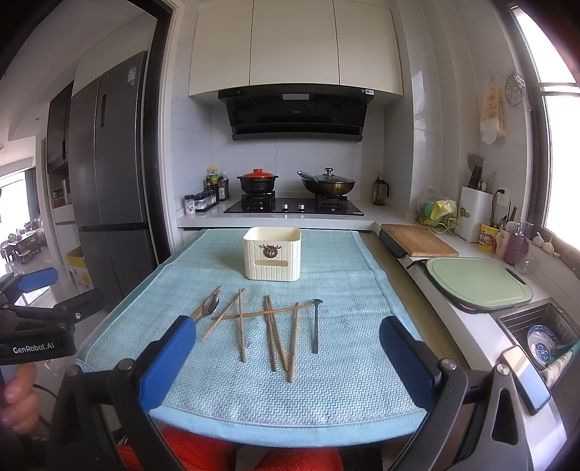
<question>Tell me how far into the scene the metal spoon at [211, 305] sits, measured from the camera. (Unit: mm) No need to be exact. Leave out the unit.</question>
<answer>512</answer>
<question>Taking depth into account, what's the distance between the cream ribbed utensil holder at [272, 258] and the dark-handled small spoon at [315, 328] in mm? No need to be exact. Leave out the unit.</question>
<answer>244</answer>
<question>What margin of depth does the dark-handled small spoon at [315, 328] have over the light blue mat at [344, 384] in mm? No need to be exact. Leave out the unit.</question>
<answer>134</answer>
<question>How long would a straight line from the metal spoon at [211, 305] to the light blue mat at [344, 384] be in mm? No need to be exact. Leave out the unit.</question>
<answer>354</answer>
<question>Estimate depth: the wooden board at [417, 241]. (Unit: mm) No need to be exact. Leave out the unit.</question>
<answer>731</answer>
<question>the cream ribbed utensil holder at [272, 258] or the point at [219, 414] nearer to camera</question>
<answer>point at [219, 414]</answer>
